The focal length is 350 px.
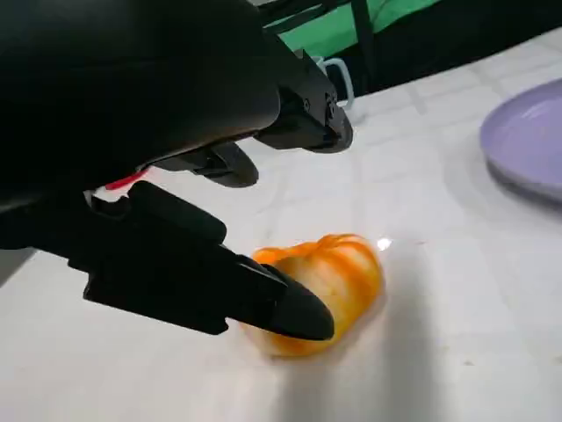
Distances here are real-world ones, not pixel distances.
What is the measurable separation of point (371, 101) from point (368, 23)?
0.12m

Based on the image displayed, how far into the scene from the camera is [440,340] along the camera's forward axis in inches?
7.76

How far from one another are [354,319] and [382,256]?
0.237ft

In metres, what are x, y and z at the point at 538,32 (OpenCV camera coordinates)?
(0.363, -0.260, 0.491)

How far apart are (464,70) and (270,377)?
19.26 inches

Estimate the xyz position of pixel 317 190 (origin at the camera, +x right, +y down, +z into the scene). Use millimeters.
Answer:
(35, -24, 377)

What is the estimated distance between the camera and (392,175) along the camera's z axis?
1.138 feet

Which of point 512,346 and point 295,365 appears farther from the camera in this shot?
point 295,365

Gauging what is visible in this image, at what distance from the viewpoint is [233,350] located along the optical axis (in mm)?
246

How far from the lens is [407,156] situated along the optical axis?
1.200 feet

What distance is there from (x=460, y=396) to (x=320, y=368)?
0.08m

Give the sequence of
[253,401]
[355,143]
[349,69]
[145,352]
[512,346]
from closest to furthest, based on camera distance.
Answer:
[512,346], [253,401], [145,352], [355,143], [349,69]

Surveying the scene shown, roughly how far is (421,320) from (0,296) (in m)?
0.53

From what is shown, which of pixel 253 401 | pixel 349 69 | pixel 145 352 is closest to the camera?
pixel 253 401

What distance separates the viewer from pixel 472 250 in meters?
0.24

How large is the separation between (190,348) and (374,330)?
0.456 feet

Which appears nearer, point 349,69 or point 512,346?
point 512,346

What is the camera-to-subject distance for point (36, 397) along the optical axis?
28.1 cm

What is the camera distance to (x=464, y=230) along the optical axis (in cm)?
25.6

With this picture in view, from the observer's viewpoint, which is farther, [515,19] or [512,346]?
[515,19]

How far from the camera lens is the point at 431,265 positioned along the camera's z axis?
0.24m

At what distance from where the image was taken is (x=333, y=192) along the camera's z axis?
36.1 centimetres

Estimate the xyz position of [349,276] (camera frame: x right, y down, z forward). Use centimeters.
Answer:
(3.8, 3.8, 20.7)
